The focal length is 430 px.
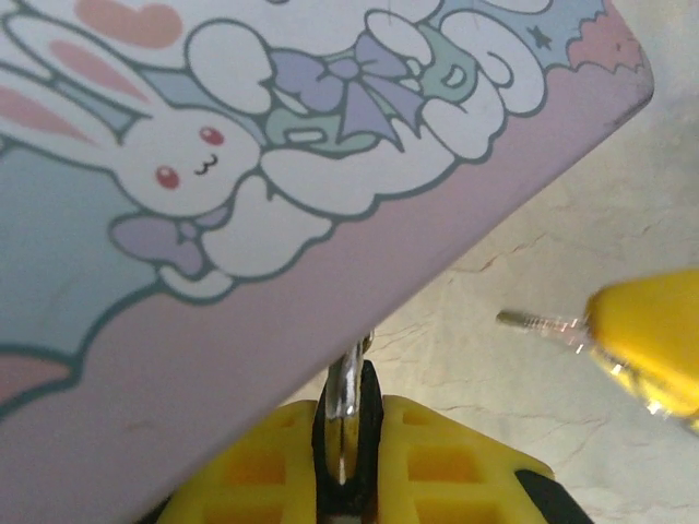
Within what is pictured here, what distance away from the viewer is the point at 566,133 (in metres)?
0.069

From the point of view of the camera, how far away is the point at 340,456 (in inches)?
2.47

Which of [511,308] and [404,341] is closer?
[404,341]

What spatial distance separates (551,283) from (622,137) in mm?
142

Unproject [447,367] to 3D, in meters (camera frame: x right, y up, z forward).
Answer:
(0.037, -0.037, 0.151)

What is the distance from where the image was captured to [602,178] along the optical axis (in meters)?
0.240

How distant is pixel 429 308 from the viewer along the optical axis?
155 mm

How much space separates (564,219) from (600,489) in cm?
12.0

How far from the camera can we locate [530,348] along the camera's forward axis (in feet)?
0.572

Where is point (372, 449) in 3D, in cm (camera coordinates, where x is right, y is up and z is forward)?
(0.5, -3.0, 6.8)

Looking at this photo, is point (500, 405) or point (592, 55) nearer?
point (592, 55)

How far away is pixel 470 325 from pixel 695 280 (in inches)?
3.04

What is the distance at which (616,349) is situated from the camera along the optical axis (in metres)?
0.100

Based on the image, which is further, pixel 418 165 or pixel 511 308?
pixel 511 308

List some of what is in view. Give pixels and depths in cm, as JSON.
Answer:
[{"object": "padlock", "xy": [347, 419], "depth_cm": 6.1}]

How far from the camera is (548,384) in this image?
17.4 cm

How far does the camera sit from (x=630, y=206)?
0.248m

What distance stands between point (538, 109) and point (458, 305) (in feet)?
0.337
